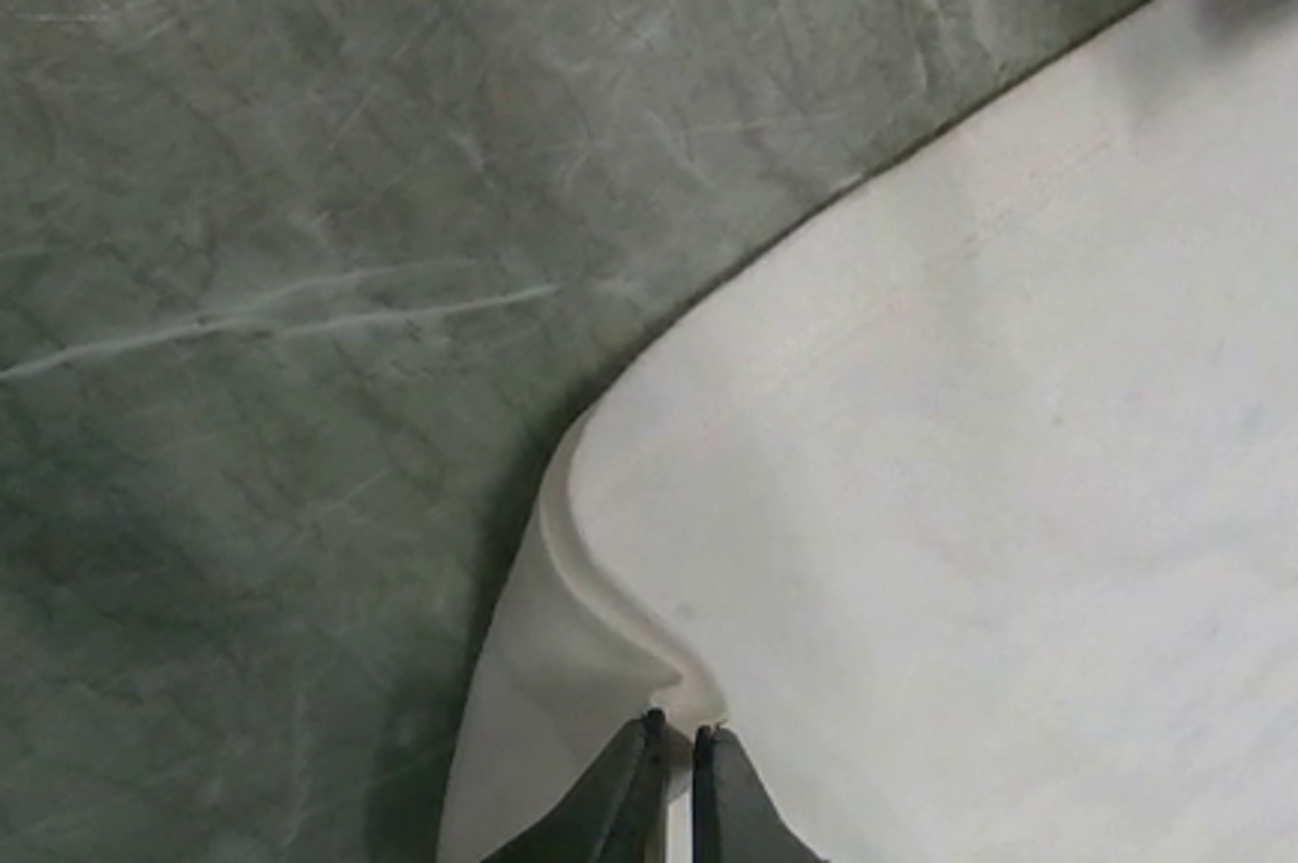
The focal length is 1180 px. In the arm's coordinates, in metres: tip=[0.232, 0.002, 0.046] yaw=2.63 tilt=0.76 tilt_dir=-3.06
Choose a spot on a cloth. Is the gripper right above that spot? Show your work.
Cloth: at (1134, 519)
Where the gripper would land: (560, 655)
Error right in the image ≈ 0.146 m
Error up in the image ≈ -0.018 m, ignoring height (the point only appears above the landing spot because of the viewpoint)
Image right, in the arm's axes = (cos(yaw), sin(yaw)) = (cos(2.63), sin(2.63)) = (-0.872, 0.490)
Image up, in the arm's axes = (-sin(yaw), cos(yaw)) = (-0.490, -0.872)
Move = error right · image right + error up · image up = 0.146 · (-0.872, 0.490) + (-0.018) · (-0.490, -0.872) = (-0.118, 0.087) m
Goal = tip + move = (0.232, 0.002) + (-0.118, 0.087) = (0.114, 0.089) m
Distance to move = √((-0.118)² + 0.087²) = 0.147 m
Lined up (within 0.02 m)? 0.147 ≥ 0.02, so no
